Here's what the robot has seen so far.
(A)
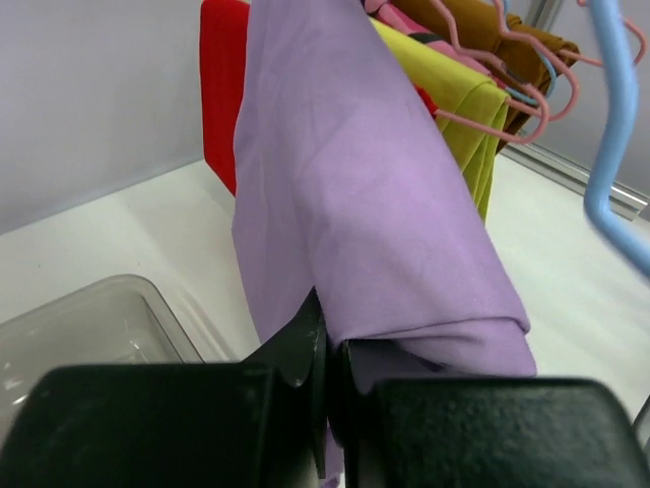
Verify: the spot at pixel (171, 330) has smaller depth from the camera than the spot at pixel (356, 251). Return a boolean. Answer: false
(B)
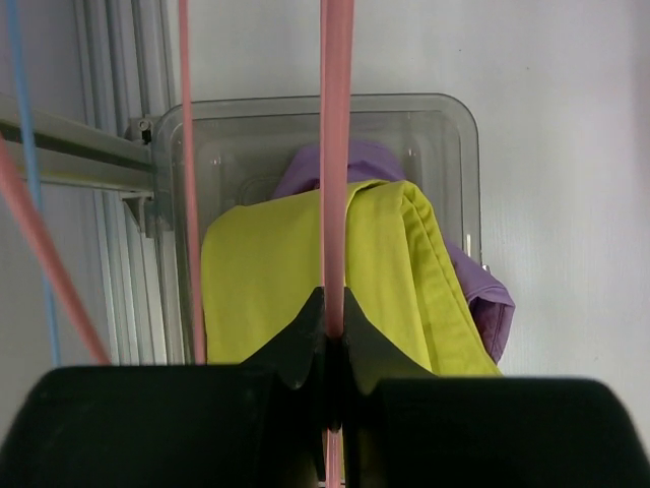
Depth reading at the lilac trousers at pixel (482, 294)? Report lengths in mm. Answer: 293
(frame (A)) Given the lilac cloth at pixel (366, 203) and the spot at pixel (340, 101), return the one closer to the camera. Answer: lilac cloth at pixel (366, 203)
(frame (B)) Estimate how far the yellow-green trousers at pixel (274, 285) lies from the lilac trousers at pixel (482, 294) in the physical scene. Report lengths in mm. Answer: 165
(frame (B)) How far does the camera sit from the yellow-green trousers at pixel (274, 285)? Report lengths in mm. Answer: 334
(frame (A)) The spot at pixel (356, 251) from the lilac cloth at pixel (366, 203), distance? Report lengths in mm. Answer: 14
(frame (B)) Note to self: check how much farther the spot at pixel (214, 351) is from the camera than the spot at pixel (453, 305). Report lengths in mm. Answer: 129
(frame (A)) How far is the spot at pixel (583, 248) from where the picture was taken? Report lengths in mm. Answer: 630
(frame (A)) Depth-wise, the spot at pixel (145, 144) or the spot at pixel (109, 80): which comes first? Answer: spot at pixel (109, 80)
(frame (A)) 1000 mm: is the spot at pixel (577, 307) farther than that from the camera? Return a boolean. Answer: false
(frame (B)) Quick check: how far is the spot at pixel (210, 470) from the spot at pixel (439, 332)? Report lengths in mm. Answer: 275
